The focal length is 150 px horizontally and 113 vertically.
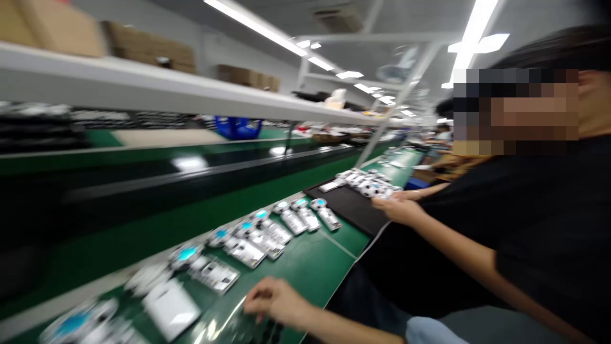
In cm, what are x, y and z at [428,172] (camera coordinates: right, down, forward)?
(155.7, 5.4, 195.4)

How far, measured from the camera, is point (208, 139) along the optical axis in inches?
41.55

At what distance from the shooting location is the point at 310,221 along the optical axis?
1.831 ft

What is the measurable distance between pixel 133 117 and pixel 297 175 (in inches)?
111.67

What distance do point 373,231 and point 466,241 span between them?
1.171ft

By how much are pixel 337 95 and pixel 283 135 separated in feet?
2.732

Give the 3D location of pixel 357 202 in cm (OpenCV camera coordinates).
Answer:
(23.4, 21.8, 73.7)

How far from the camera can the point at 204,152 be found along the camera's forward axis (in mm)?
1120

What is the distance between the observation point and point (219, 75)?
8.365 feet

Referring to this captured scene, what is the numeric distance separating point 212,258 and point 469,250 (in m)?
0.546

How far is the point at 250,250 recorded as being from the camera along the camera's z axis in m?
0.404

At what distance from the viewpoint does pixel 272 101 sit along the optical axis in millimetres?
391

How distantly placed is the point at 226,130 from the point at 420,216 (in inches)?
52.35

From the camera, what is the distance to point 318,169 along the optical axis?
4.454 feet

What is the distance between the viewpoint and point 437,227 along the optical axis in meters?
0.313

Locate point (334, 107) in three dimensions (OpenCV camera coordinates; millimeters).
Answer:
(129, -431, 779)

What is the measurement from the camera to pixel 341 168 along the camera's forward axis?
5.144 ft
